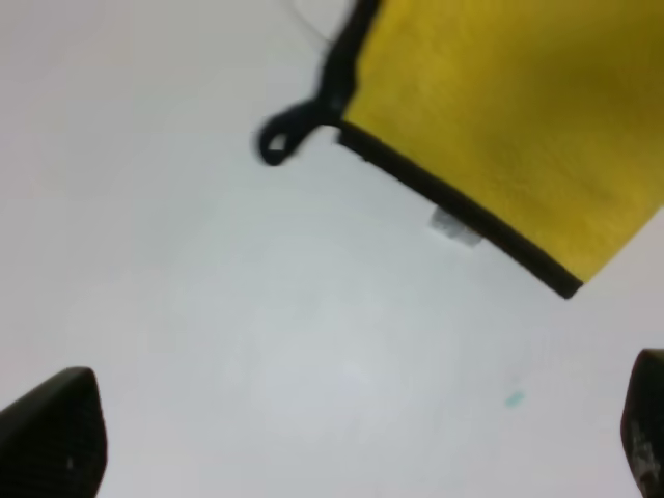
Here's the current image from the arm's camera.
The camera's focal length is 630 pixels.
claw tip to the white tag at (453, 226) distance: 19 centimetres
